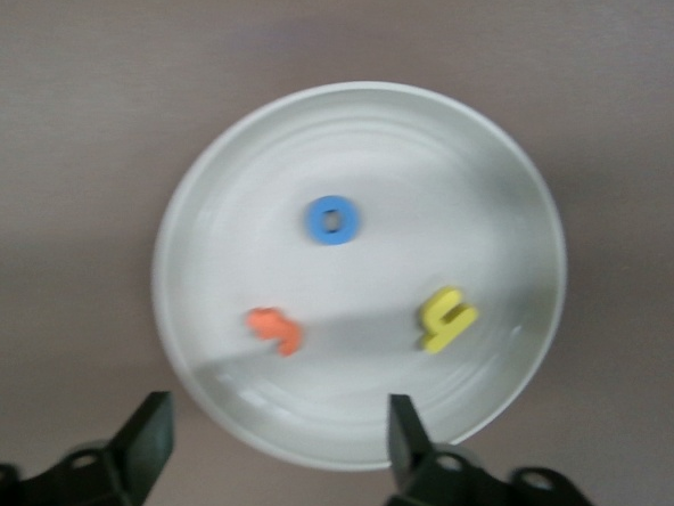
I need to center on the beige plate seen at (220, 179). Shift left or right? left
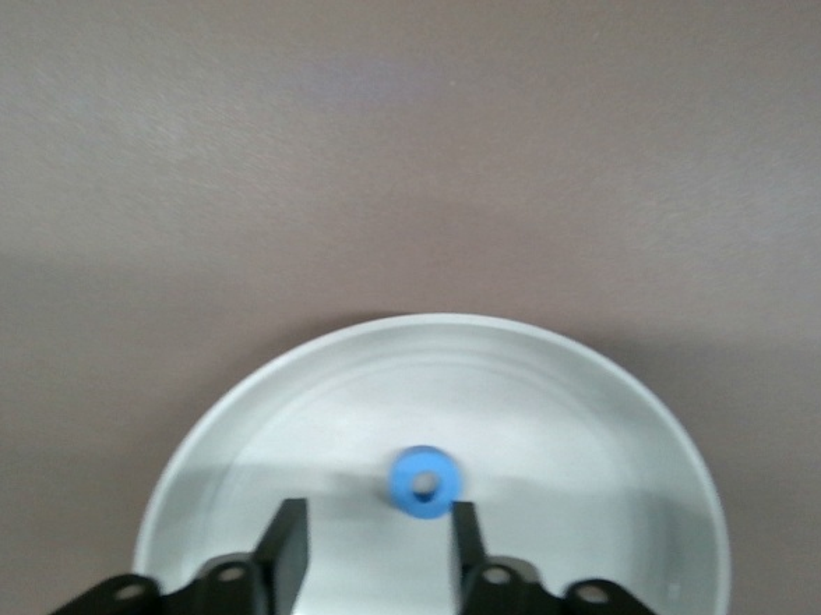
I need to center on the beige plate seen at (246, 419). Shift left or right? left
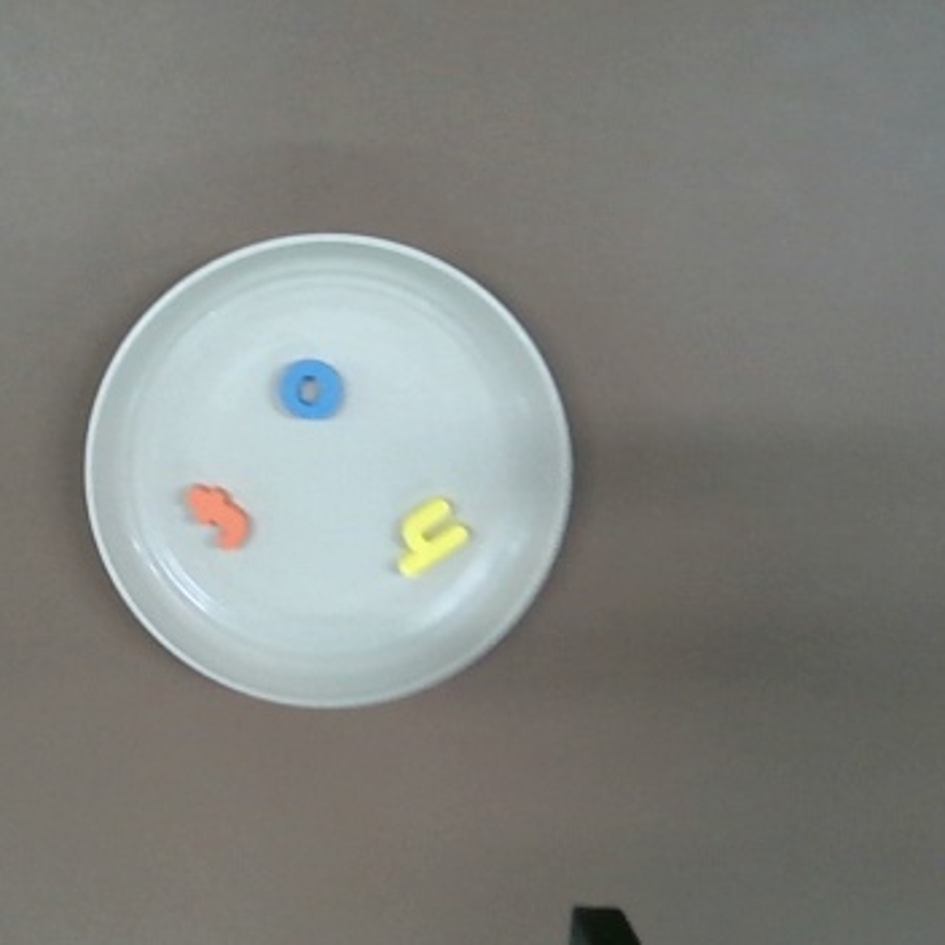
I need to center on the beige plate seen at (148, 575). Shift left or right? left
